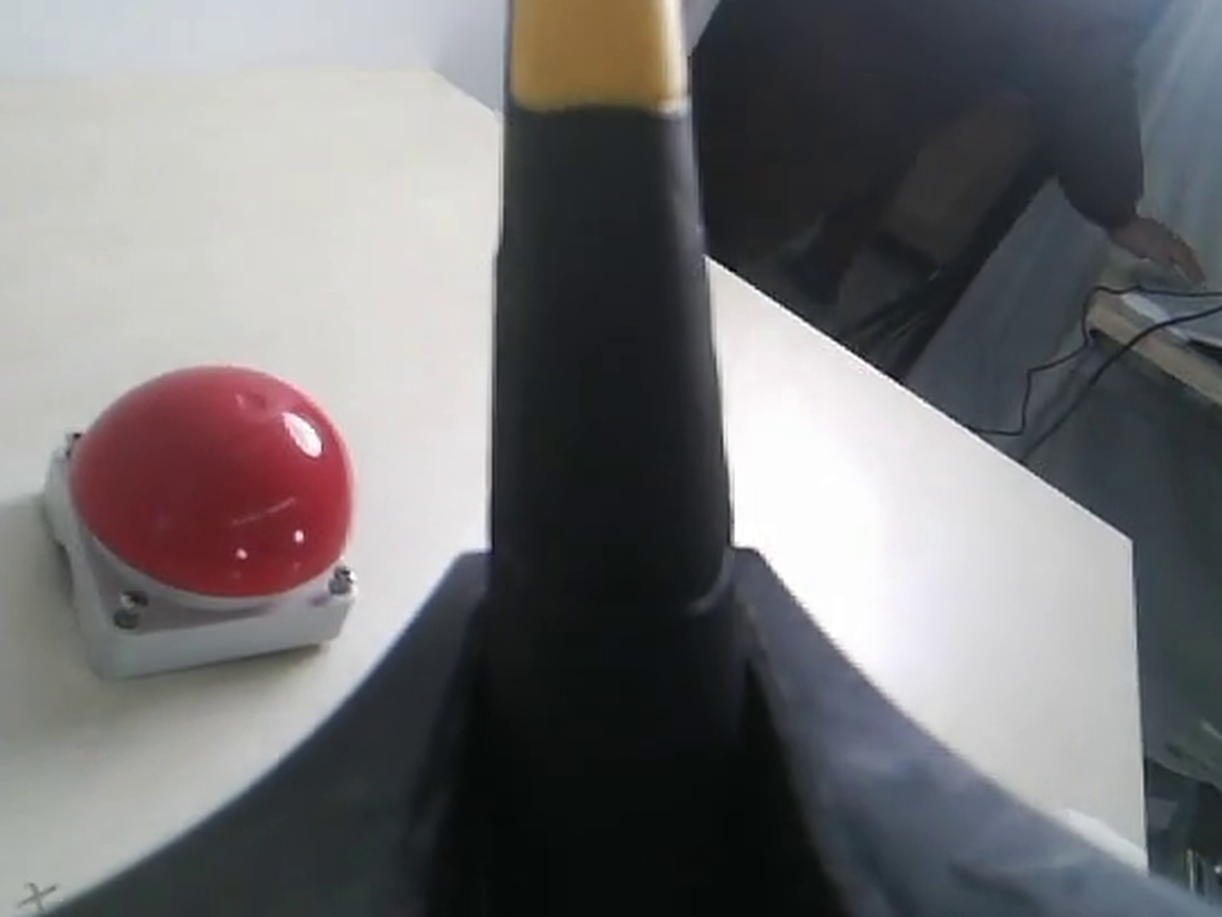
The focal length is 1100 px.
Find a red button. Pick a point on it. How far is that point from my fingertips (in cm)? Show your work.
Where the fingertips would meet: at (613, 623), depth ≈ 12.0 cm
Red button: at (210, 479), depth ≈ 34.3 cm
Ahead = object depth - fingertip depth = 34.3 - 12.0 = 22.3 cm
Right of the fingertips ≈ -12.1 cm
Down from the fingertips ≈ 1.5 cm
Distance = √(ahead² + right² + down²) = √(22.3² + (-12.1)² + 1.5²) = 25.4 cm
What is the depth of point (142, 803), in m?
0.316
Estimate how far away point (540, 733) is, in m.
0.077
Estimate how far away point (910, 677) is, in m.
0.551
